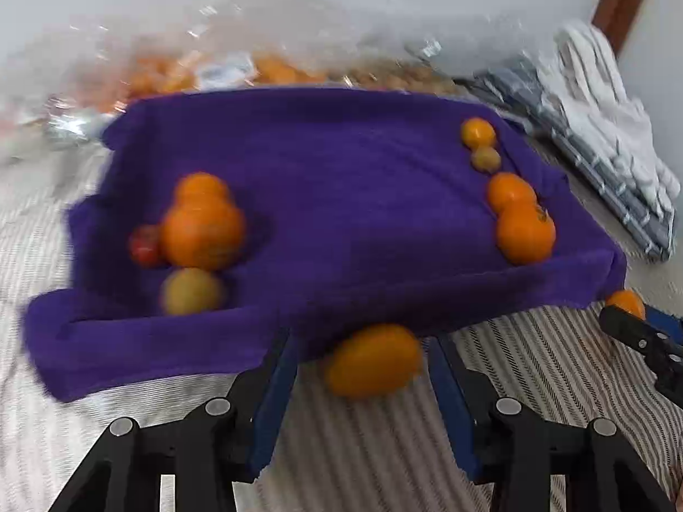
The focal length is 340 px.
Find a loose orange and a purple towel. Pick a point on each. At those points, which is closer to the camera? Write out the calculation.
Loose orange: pixel (371, 360), depth: about 13.0 cm
Purple towel: pixel (347, 188), depth: about 22.6 cm
Compare the depths: 13.0 < 22.6
Closer: loose orange
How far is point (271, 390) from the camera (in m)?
0.084
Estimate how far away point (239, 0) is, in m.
0.261
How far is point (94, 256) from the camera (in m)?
0.123
